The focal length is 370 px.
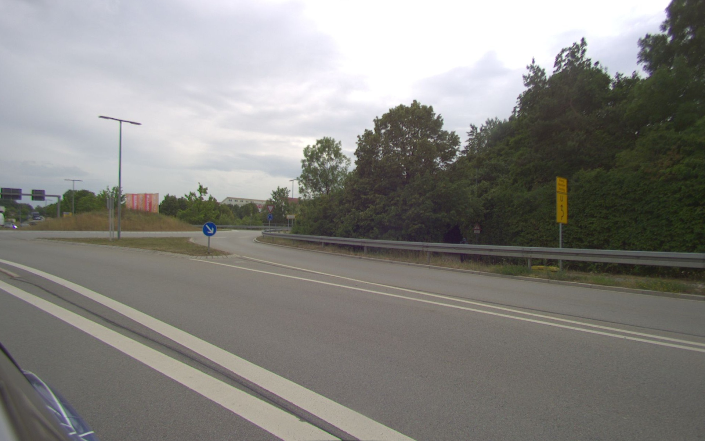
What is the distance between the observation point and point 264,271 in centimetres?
1068

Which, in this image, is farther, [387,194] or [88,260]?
[387,194]

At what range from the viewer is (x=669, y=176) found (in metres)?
11.9

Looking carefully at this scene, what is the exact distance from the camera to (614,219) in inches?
527

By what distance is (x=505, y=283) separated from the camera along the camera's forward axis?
29.8ft

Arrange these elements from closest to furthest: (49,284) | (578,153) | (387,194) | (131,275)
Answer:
(49,284)
(131,275)
(578,153)
(387,194)

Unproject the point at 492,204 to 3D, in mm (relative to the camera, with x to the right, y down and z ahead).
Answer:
(9319, -895, 23540)

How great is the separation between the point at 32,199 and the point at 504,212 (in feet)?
286

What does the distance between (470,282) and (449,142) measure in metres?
13.8

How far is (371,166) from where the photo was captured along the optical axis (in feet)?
68.3

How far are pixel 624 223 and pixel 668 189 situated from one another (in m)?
1.75

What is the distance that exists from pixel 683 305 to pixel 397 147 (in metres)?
17.4

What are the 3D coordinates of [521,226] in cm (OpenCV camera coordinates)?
(882, 38, 1845)

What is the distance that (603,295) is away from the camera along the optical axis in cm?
746

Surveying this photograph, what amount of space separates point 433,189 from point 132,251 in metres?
15.5

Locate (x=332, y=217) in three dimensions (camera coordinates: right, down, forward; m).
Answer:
(-0.92, -0.11, 22.79)

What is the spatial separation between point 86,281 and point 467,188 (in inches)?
636

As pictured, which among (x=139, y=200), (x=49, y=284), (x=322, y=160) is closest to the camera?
(x=49, y=284)

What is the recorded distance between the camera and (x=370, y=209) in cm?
1913

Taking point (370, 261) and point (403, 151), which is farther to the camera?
point (403, 151)

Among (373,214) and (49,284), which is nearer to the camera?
(49,284)

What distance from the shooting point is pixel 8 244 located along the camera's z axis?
21.3 metres

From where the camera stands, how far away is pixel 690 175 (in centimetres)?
1164
